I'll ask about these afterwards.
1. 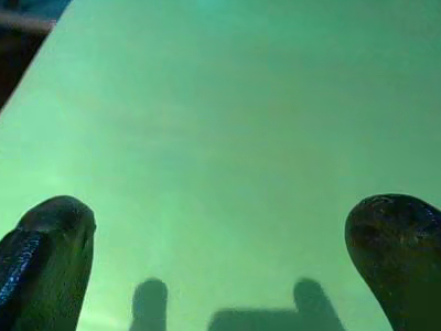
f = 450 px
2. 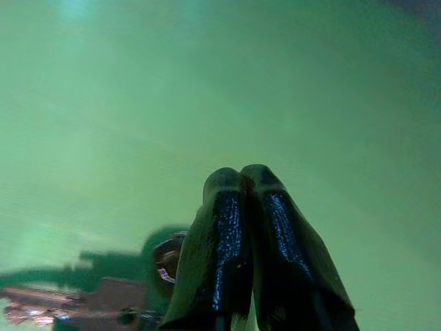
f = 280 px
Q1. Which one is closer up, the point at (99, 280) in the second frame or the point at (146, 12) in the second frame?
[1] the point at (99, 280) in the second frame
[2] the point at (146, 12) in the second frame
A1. 1

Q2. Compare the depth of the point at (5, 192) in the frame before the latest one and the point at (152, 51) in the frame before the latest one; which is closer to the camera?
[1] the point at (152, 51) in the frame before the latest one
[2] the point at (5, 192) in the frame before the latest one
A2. 2

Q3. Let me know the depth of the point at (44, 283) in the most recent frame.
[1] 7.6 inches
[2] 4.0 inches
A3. 2

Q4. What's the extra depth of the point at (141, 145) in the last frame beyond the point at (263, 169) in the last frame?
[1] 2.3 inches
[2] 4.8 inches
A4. 1

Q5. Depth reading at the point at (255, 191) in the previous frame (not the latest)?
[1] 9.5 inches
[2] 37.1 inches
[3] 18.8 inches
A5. 1

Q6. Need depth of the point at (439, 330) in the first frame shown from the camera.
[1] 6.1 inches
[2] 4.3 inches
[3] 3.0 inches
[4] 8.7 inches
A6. 3

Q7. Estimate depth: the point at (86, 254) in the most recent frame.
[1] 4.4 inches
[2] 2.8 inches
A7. 1

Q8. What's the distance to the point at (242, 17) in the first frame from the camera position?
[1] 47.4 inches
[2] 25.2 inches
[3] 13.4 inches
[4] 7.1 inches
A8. 3

